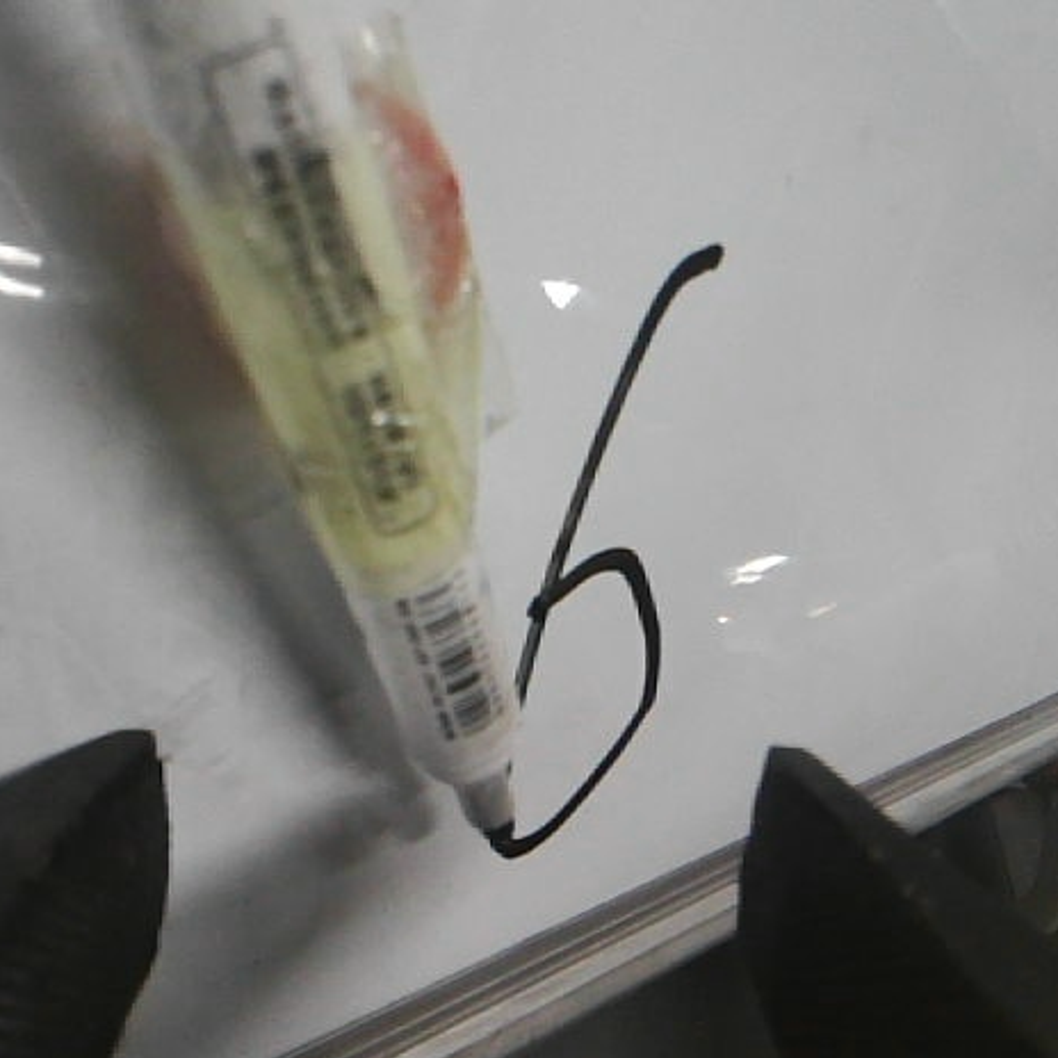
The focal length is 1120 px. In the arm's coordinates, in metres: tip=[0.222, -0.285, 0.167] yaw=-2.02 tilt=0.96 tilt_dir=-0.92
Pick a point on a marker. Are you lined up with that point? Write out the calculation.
Marker: at (274, 115)
Where the gripper would land if it went straight down: (229, 879)
Offset right in the image ≈ -0.035 m (measured in the arm's xy plane; from this camera angle, the point appears right of the landing spot)
Offset up in the image ≈ 0.062 m
Image right, in the arm's axes = (cos(yaw), sin(yaw)) = (cos(-2.02), sin(-2.02)) = (-0.434, -0.901)
Image up, in the arm's axes = (-sin(yaw), cos(yaw)) = (0.901, -0.434)
Move = offset right × image right + offset up × image up = -0.035 × (-0.434, -0.901) + 0.062 × (0.901, -0.434) = (0.071, 0.005) m
Target = tip + move = (0.222, -0.285) + (0.071, 0.005) = (0.293, -0.280) m
Length of the move = √(0.071² + 0.005²) = 0.071 m
Lined up (within 0.02 m)? 0.071 ≥ 0.02, so no
